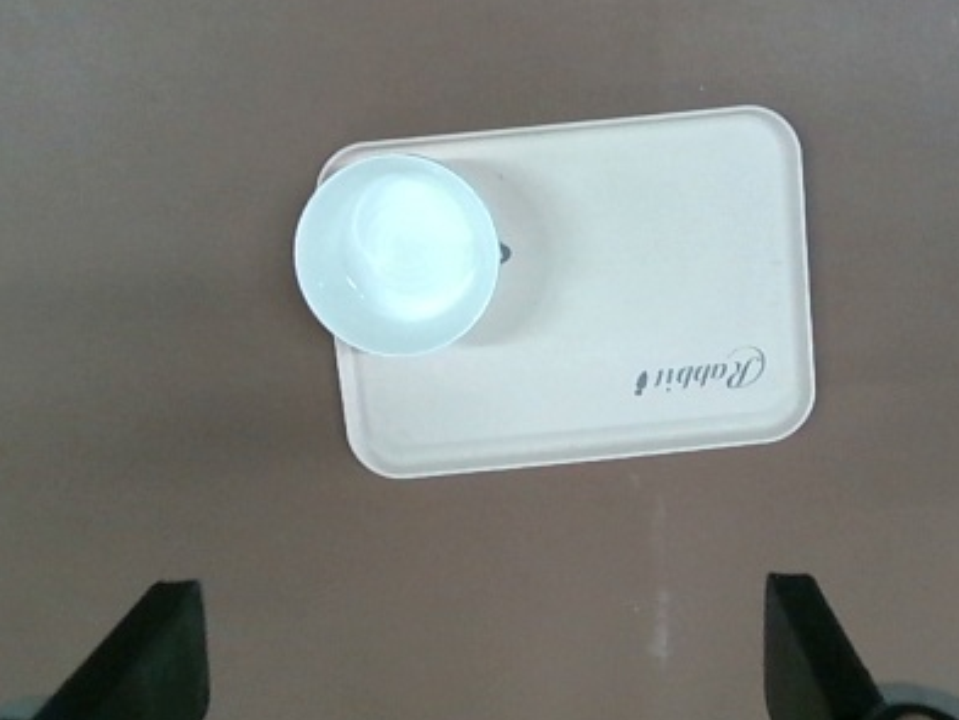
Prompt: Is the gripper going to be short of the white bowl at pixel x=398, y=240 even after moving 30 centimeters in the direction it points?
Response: yes

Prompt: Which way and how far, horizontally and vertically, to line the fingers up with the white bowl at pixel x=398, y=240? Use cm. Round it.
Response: 8 centimeters left / 2 centimeters up

